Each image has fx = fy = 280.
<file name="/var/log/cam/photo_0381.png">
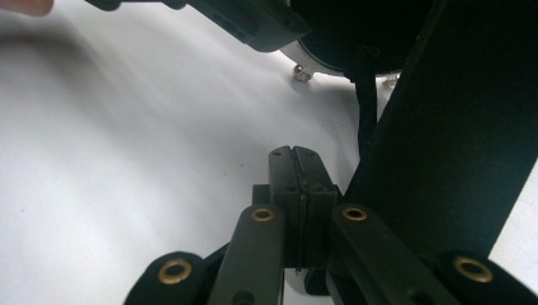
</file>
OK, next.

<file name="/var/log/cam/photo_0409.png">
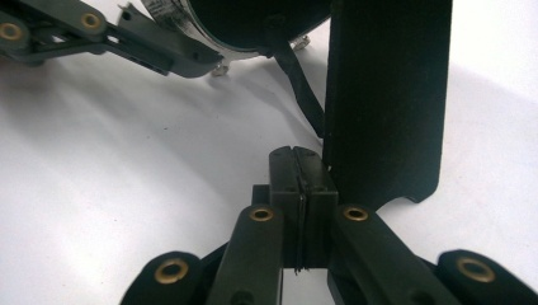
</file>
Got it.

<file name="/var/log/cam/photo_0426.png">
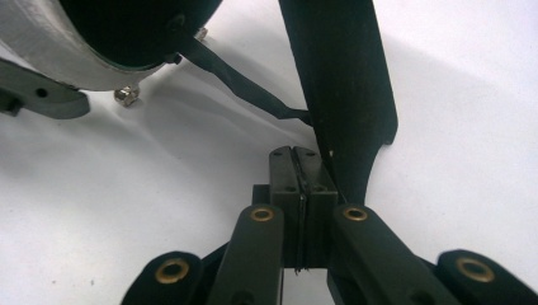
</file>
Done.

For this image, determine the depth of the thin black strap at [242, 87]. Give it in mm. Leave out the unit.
142

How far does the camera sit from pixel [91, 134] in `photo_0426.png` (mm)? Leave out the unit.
129

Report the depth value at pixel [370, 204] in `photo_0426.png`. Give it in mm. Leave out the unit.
115

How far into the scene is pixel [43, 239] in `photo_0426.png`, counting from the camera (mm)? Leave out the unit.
104

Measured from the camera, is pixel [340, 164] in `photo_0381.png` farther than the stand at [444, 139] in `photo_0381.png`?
yes

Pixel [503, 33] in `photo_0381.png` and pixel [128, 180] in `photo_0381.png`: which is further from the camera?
pixel [128, 180] in `photo_0381.png`

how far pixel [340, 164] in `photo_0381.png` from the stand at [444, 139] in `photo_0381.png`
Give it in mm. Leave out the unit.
67

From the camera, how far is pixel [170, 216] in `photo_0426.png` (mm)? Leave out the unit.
111

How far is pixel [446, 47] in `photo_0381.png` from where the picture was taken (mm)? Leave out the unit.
89

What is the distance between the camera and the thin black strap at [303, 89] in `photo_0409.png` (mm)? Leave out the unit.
144

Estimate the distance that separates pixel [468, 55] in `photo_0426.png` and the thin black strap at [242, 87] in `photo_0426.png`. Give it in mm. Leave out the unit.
148

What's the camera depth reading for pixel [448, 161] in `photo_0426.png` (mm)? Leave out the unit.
131

